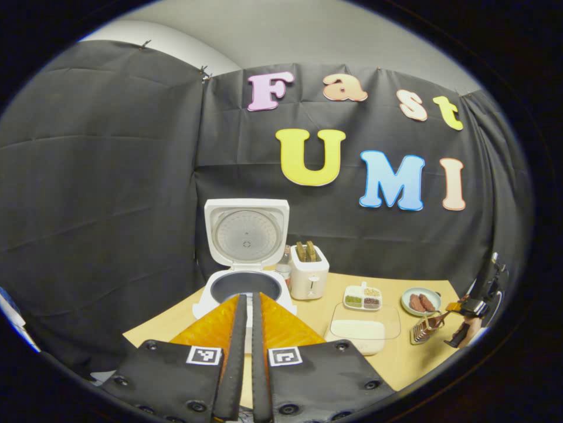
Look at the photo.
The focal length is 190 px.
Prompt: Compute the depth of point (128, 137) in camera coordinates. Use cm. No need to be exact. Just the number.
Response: 60

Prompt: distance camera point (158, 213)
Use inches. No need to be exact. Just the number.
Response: 33

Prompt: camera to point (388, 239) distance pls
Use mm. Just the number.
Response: 878

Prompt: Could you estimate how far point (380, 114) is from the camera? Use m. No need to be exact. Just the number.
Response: 0.75

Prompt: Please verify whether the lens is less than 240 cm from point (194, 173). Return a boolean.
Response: True

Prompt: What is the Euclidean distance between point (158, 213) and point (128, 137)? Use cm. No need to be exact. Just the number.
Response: 48

